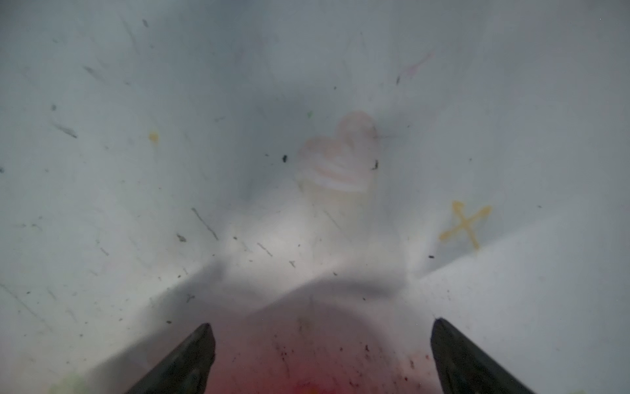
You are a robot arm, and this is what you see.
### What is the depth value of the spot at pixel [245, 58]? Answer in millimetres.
roughly 93 mm

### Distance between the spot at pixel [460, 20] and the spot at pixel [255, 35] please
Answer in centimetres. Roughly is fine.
roughly 8 cm

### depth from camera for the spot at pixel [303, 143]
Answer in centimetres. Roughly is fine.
roughly 10 cm

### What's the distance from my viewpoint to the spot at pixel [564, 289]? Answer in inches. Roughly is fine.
roughly 5 in

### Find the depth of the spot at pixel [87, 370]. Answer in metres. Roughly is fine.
roughly 0.13 m

